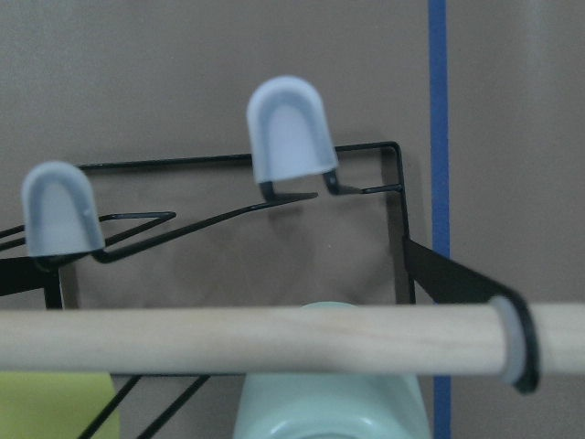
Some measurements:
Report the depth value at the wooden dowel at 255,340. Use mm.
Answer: About 86 millimetres.
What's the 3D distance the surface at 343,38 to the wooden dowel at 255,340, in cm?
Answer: About 22.2 centimetres.
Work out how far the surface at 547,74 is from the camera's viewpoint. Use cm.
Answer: About 24.5 centimetres.
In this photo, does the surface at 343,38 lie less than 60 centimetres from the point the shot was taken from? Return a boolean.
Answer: True
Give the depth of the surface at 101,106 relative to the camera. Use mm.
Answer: About 279 millimetres.
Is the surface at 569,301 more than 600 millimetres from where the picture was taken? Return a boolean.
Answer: False
